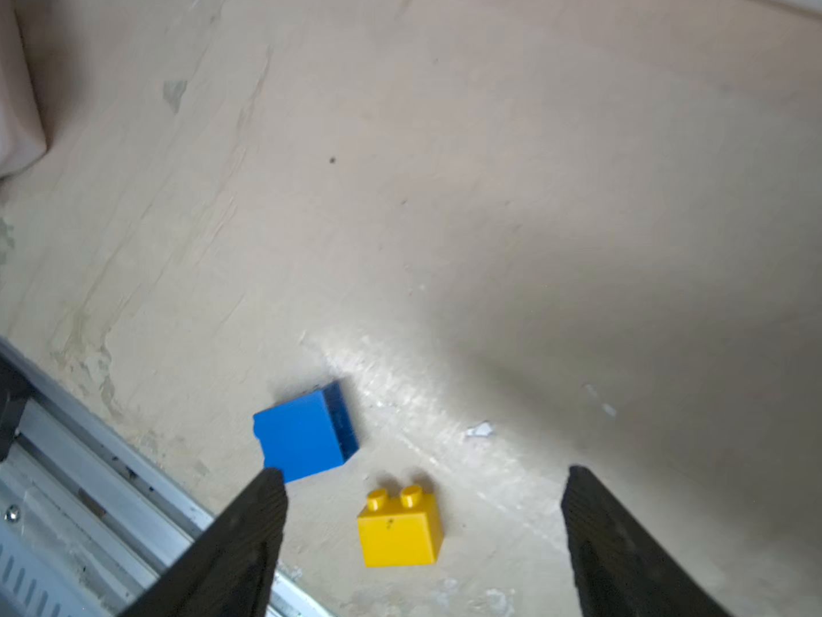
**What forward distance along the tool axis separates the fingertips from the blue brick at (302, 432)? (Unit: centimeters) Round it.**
Roughly 6 cm ahead of the tips.

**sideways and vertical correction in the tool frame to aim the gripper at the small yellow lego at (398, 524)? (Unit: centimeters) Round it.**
Move the gripper 1 cm left and 7 cm down.

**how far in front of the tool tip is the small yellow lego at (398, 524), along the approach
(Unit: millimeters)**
37 mm or so.

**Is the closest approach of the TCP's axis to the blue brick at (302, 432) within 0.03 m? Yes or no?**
no

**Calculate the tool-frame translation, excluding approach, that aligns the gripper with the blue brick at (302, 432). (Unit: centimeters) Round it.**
In the gripper's own frame, pointing the fingers straight at the blue brick at (302, 432) calls for a shift of 5 cm left and 5 cm down.

